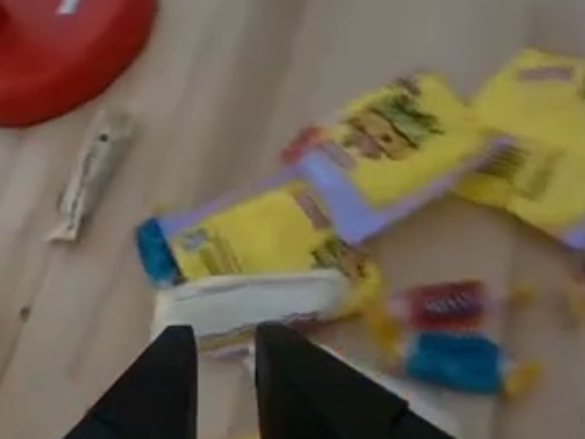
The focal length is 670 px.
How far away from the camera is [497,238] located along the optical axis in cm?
28.6

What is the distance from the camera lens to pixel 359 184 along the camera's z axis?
0.950 feet

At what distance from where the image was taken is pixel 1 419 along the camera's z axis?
11.12 inches

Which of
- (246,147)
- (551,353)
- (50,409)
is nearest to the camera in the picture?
(551,353)

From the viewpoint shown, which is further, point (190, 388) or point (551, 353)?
point (551, 353)

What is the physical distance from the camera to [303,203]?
298 millimetres

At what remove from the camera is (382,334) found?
26.9cm

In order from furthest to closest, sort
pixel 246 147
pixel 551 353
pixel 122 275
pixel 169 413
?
1. pixel 246 147
2. pixel 122 275
3. pixel 551 353
4. pixel 169 413

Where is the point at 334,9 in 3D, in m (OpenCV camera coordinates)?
(0.020, -0.111, 0.370)

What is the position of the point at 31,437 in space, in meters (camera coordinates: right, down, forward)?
(-0.114, 0.097, 0.275)

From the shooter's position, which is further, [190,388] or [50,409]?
[50,409]

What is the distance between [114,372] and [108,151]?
12.4cm

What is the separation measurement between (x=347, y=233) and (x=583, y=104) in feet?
0.350

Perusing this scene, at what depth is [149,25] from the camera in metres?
0.388

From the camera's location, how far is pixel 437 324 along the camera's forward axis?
10.37 inches

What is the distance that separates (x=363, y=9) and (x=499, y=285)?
167mm

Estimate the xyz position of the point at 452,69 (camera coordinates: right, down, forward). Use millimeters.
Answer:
(72, -70, 334)

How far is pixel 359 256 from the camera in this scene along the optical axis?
286mm

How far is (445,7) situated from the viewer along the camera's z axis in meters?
0.354

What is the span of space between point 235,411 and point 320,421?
0.666ft

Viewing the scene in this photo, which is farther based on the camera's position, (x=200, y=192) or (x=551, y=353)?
(x=200, y=192)

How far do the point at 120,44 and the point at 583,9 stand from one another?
0.229m

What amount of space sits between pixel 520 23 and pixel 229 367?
20.9cm
